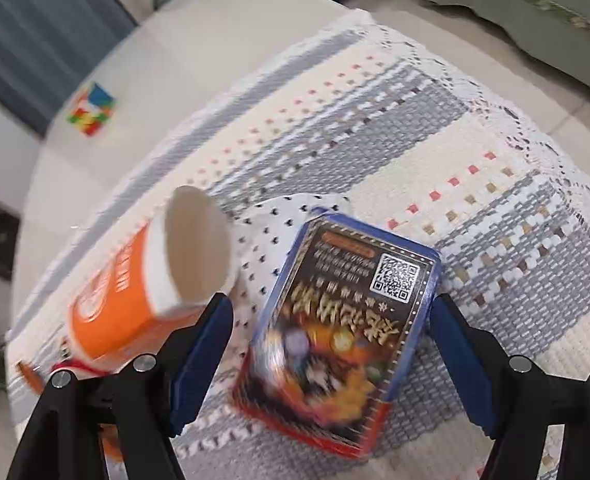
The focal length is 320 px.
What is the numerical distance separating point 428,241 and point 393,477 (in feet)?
0.365

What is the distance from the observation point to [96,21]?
1272 mm

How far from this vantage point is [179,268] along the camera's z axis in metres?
0.120

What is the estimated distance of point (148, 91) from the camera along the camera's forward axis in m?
0.368

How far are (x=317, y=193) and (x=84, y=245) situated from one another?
0.887 ft

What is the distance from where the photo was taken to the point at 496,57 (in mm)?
581

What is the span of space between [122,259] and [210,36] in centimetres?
35.6

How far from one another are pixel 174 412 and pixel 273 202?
114 mm

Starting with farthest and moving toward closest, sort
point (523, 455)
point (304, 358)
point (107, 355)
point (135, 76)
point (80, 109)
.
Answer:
1. point (135, 76)
2. point (80, 109)
3. point (107, 355)
4. point (304, 358)
5. point (523, 455)

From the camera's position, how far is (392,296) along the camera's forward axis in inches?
4.43

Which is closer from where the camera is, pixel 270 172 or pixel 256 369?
pixel 256 369

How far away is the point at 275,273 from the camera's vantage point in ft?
0.488

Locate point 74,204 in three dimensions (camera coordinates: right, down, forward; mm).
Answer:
(-299, -41, 351)

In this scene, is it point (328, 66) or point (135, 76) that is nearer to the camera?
point (328, 66)

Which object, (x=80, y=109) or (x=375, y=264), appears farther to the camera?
(x=80, y=109)

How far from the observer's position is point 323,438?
10.2 centimetres

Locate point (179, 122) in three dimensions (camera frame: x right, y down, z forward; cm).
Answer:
(-11.7, -11.3, 28.7)

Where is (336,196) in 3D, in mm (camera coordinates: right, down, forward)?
(21, -22, 162)

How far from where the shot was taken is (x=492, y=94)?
149 millimetres

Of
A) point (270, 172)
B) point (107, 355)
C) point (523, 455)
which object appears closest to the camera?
point (523, 455)

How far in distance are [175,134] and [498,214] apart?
0.275m

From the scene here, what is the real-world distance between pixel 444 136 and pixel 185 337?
15.6cm

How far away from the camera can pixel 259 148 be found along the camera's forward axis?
215 mm
